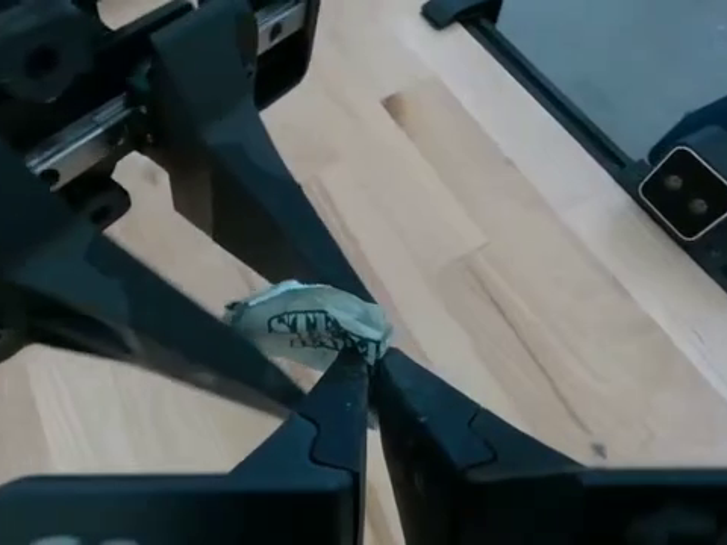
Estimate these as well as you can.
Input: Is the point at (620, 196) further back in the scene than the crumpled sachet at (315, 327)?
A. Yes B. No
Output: A
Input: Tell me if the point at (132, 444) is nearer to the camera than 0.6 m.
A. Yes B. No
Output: A
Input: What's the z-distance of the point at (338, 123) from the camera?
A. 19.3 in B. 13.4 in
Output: B
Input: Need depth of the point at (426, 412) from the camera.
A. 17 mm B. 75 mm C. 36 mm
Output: B
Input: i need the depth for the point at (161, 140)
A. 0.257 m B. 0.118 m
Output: B
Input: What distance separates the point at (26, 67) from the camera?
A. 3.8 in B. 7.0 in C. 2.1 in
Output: A
